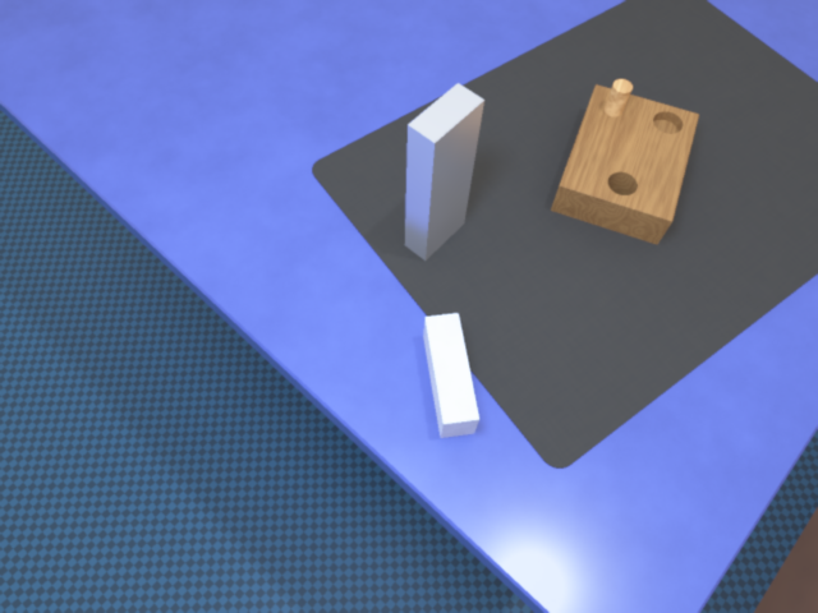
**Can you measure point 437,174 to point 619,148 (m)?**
0.188 meters

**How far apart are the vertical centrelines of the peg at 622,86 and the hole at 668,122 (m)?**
0.046 meters

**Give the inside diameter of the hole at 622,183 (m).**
0.023 meters

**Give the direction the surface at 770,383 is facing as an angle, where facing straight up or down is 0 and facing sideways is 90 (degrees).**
0 degrees

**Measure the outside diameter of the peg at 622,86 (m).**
0.015 meters

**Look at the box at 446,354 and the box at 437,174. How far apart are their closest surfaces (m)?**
0.065 meters

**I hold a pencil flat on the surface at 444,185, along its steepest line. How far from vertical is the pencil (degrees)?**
0 degrees

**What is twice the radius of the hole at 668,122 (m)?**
0.025 meters

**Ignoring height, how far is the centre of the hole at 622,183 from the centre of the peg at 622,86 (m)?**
0.078 meters

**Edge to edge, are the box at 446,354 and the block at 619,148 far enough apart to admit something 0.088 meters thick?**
yes

